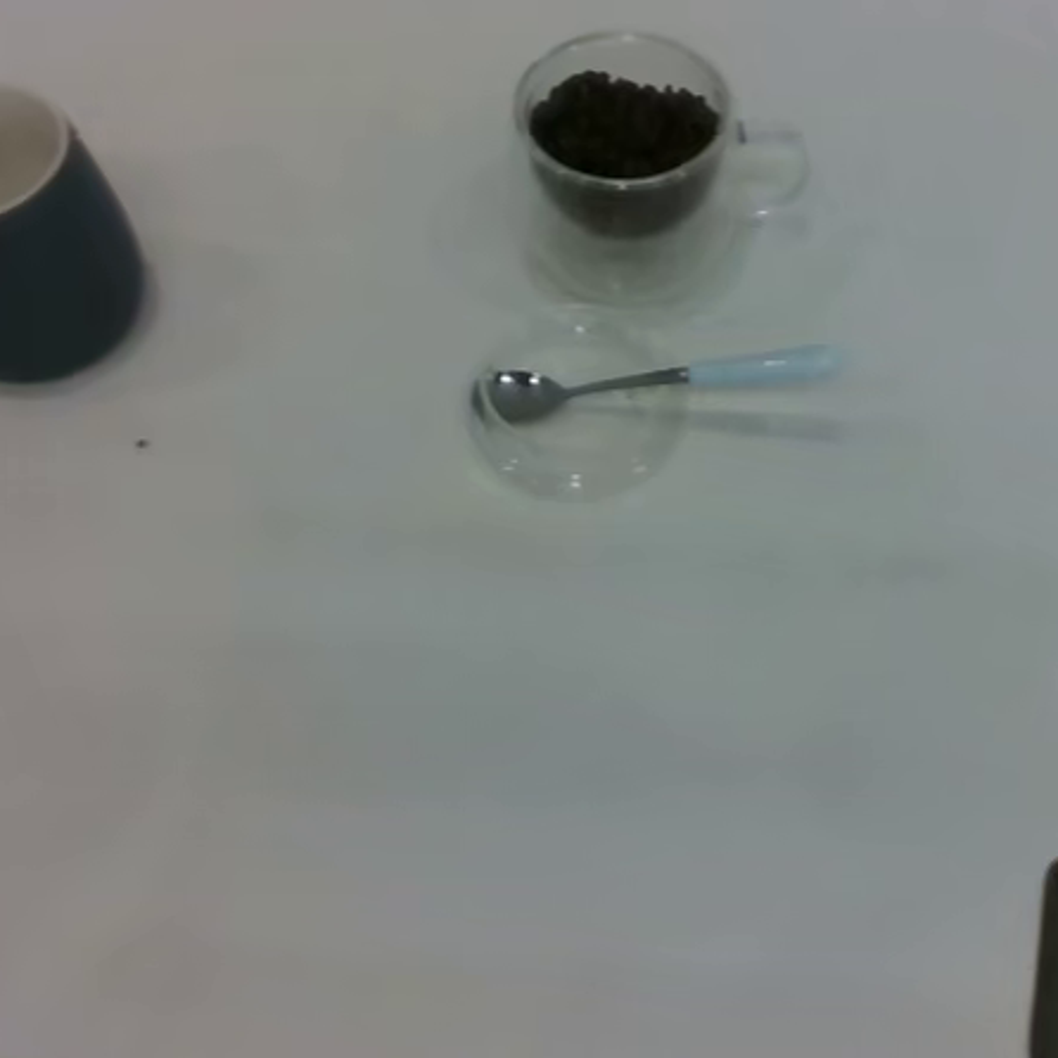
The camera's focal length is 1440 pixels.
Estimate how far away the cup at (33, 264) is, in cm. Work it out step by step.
Actual span ≈ 10.9 cm
Opposite edges: (33, 96), (33, 380)
Span in the image = 380 − 96 = 284 px
Distance = focal length × actual span ÷ span in the image = 1440 × 10.9 ÷ 284 = 55.3 cm
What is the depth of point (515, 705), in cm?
51.8
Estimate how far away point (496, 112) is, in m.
0.671
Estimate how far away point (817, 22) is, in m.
0.707
